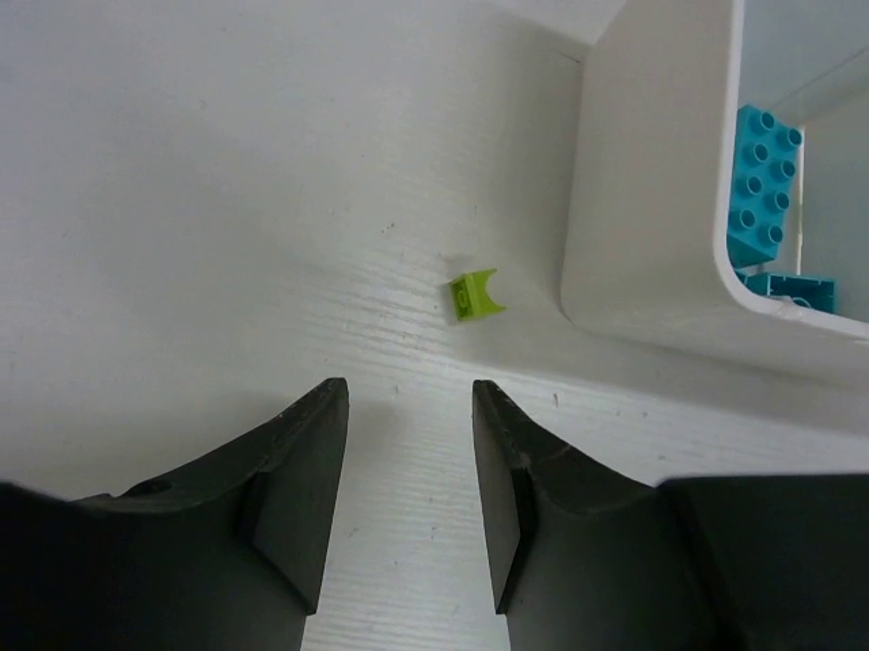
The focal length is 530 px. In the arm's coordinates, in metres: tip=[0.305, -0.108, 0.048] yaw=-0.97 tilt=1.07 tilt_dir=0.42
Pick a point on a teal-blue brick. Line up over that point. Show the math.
Teal-blue brick: at (767, 143)
Where the gripper would land: (384, 395)
Error right in the picture: about 0.164 m
Error up in the picture: about 0.109 m
Picture right, in the arm's axes = (cos(yaw), sin(yaw)) = (cos(-0.97), sin(-0.97)) = (0.565, -0.825)
Picture up, in the arm's axes = (-sin(yaw), cos(yaw)) = (0.825, 0.565)
Move = error right * picture right + error up * picture up = 0.164 * (0.565, -0.825) + 0.109 * (0.825, 0.565) = (0.183, -0.074) m
Goal = tip + move = (0.305, -0.108) + (0.183, -0.074) = (0.488, -0.182) m
Length of the move = sqrt(0.183^2 + (-0.074)^2) = 0.197 m
Lined up before moving (within 0.02 m)? 0.197 >= 0.02, so no
